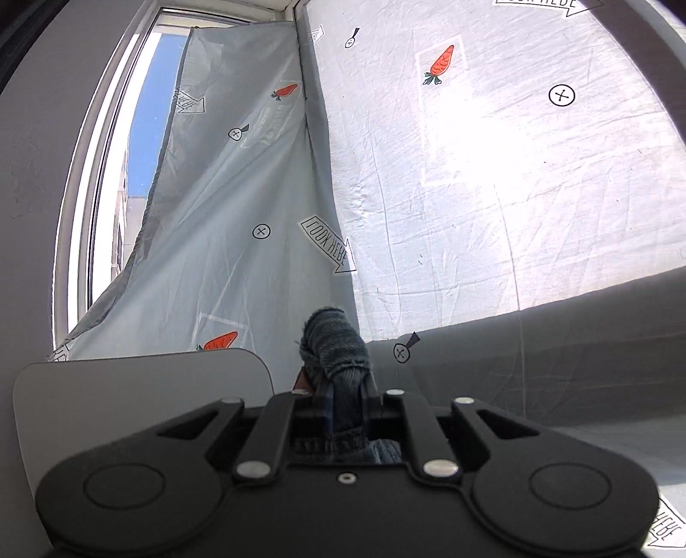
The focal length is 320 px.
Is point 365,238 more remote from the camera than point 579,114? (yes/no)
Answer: yes
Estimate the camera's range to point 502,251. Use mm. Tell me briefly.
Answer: It's 319mm away.
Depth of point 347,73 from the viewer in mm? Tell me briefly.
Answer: Roughly 488mm.
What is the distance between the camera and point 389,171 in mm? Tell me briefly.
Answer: The depth is 439mm.
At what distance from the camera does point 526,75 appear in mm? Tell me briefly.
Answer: 258mm or so.
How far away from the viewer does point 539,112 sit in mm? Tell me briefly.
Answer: The depth is 259mm.
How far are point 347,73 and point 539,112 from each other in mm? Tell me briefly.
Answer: I'd say 377mm.
